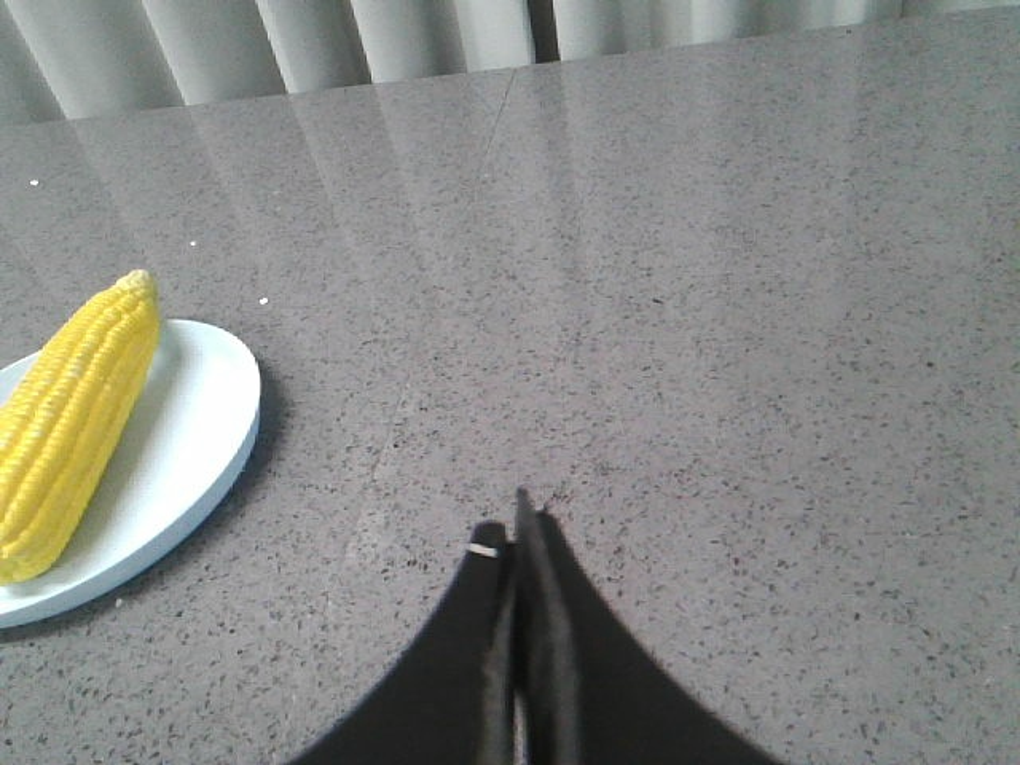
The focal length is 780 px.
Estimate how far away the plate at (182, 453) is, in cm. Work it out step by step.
True size: about 14.6 cm
Edge pixels: (72, 607), (237, 340)
Apparent size = sqrt((237 - 72)^2 + (607 - 340)^2) = 314 px
Depth = focal length * true size / apparent size = 780 * 14.6 / 314 = 36.3 cm
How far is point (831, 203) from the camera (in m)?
0.445
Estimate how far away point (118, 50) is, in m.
0.768
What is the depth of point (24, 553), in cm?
30.7
